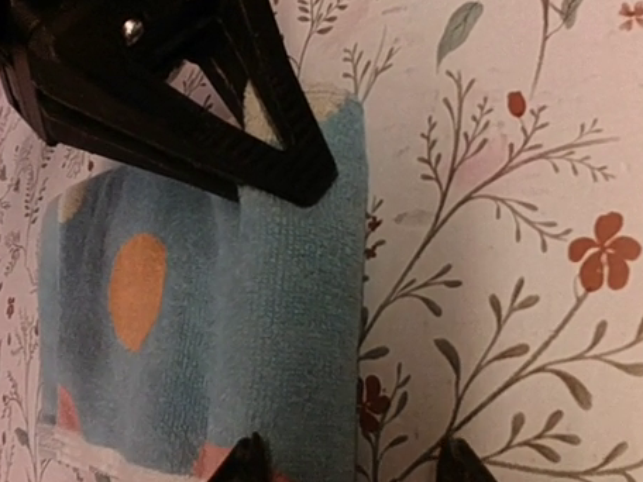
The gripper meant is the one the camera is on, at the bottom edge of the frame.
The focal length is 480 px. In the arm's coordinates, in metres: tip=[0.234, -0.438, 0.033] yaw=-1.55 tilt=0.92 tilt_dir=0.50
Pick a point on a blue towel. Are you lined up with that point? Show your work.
Blue towel: pixel (148, 360)
Spot straight below the gripper: (405, 444)
Offset right in the image ≈ -0.090 m
Offset up in the image ≈ 0.021 m
Image right, in the arm's axes = (cos(yaw), sin(yaw)) = (cos(-1.55), sin(-1.55)) = (0.021, -1.000)
Image up, in the arm's axes = (-sin(yaw), cos(yaw)) = (1.000, 0.021)
Move = offset right × image right + offset up × image up = -0.090 × (0.021, -1.000) + 0.021 × (1.000, 0.021) = (0.019, 0.090) m
New position = tip + move = (0.234, -0.438) + (0.019, 0.090) = (0.253, -0.348) m
Length of the move = √(0.019² + 0.090²) = 0.092 m
Lined up (within 0.02 m)? 0.092 ≥ 0.02, so no
